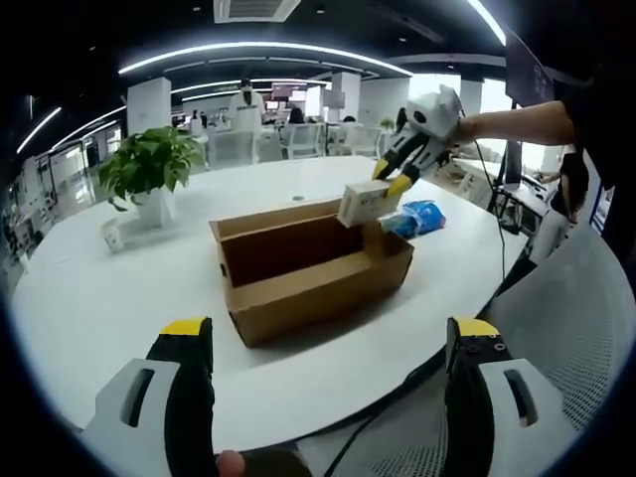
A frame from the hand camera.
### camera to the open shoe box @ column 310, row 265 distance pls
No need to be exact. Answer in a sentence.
The camera sees the open shoe box @ column 310, row 265 at a depth of 16in.

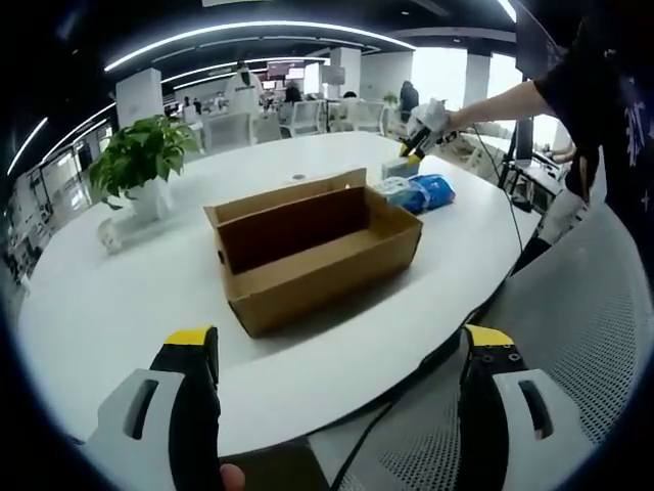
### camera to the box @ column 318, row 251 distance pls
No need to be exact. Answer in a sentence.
The camera sees the box @ column 318, row 251 at a depth of 16in.

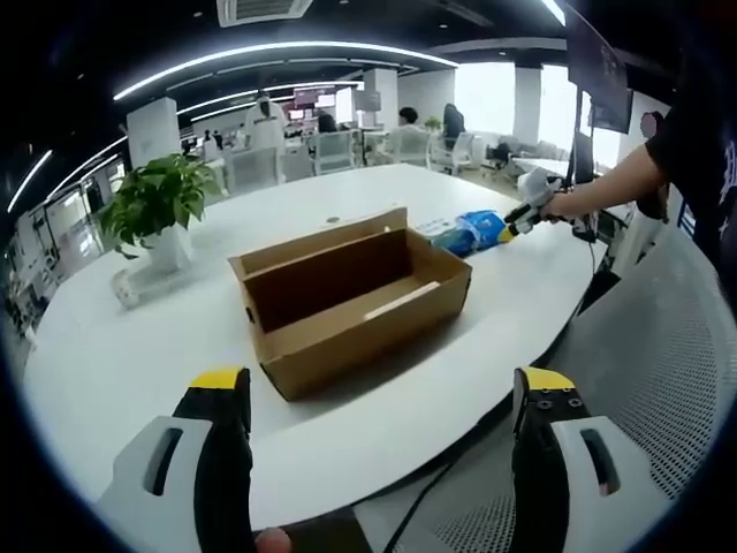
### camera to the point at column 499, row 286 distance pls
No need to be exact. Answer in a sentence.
The camera sees the point at column 499, row 286 at a depth of 17in.

